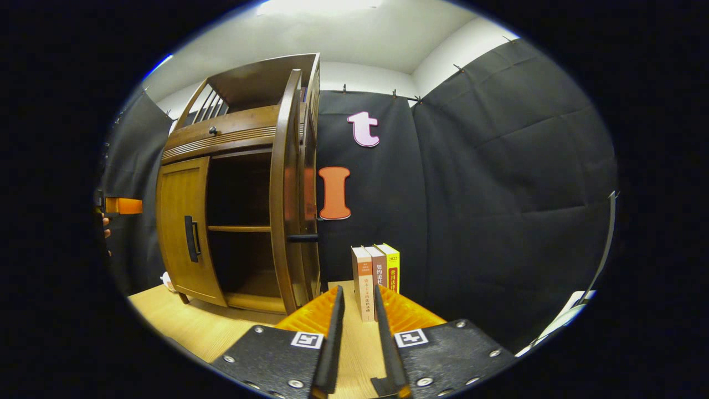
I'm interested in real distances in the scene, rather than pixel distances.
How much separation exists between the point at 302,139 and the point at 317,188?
574mm

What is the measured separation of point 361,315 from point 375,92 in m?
1.570

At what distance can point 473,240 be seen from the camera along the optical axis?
0.733m

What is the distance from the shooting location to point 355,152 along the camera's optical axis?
1042 mm

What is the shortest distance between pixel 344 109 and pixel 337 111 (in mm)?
56

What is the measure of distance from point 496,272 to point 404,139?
1049 mm

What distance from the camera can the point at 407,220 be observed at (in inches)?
41.45

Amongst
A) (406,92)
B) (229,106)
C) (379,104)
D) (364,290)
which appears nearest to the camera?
(364,290)

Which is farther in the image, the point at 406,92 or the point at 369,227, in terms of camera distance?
the point at 406,92

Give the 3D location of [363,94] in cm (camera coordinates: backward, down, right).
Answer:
(-111.6, -93.9, 5.7)

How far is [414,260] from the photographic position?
1034 millimetres

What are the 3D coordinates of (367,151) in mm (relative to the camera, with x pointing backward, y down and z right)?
(-1055, -364, 70)

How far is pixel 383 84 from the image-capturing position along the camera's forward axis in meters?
1.827

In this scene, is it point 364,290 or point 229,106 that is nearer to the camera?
point 364,290

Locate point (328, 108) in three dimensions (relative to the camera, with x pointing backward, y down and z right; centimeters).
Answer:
(-103.9, -73.3, -19.0)

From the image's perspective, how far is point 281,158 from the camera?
0.451 ft

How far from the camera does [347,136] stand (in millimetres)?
1041

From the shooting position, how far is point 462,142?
0.801 meters

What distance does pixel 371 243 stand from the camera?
101.9 centimetres

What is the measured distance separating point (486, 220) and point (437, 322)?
0.818 meters

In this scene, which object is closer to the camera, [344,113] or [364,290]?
[364,290]

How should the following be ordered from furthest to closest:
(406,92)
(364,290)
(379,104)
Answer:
1. (406,92)
2. (379,104)
3. (364,290)

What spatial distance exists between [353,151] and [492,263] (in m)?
1.031
